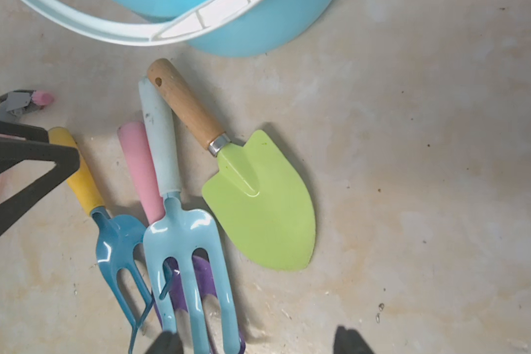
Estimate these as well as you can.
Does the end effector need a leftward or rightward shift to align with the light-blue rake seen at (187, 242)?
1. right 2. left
2
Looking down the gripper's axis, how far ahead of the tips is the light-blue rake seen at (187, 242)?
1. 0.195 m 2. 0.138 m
2
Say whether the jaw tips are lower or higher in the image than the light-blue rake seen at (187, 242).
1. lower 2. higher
1
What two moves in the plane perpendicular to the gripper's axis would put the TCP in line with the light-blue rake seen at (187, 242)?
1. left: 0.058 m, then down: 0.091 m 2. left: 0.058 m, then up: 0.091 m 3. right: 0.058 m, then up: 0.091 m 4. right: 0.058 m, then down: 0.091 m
1
